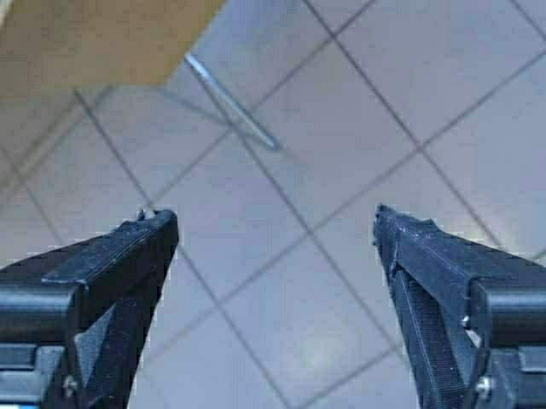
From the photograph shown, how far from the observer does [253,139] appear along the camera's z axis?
49.06 inches

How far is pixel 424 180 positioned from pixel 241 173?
1.338ft

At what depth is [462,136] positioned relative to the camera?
1.10 meters

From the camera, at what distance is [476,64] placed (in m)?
1.09

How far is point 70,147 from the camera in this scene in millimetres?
1391

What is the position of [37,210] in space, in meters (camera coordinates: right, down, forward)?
(-0.668, 0.050, 1.435)

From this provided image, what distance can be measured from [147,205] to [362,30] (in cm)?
65.1

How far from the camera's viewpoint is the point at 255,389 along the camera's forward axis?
1.28 meters

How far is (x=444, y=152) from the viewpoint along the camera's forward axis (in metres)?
1.12

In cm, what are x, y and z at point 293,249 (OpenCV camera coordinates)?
(-0.3, 12.9, 123.8)

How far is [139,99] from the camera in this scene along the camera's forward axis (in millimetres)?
1325

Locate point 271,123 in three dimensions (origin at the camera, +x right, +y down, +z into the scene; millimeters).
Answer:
(-50, -151, 1233)

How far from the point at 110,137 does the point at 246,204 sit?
1.280ft

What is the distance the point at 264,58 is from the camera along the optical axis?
122.3cm

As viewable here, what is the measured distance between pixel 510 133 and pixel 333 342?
581 millimetres

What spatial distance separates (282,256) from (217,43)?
506 millimetres

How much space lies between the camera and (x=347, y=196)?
1.20 metres

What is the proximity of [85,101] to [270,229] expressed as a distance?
567 mm
